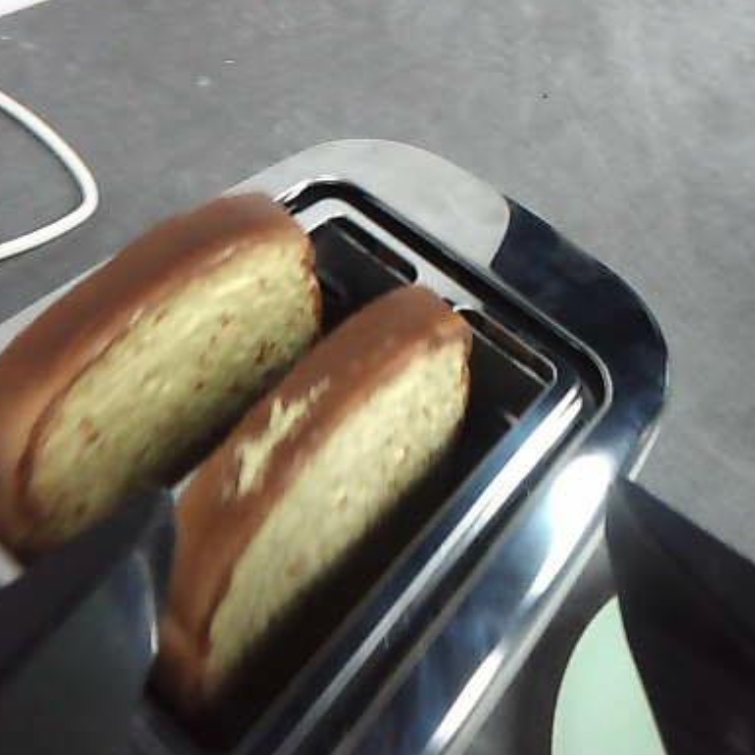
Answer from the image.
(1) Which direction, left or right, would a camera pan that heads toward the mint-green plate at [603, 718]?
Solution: right
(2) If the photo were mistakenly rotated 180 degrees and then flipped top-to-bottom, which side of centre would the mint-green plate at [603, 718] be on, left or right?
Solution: left
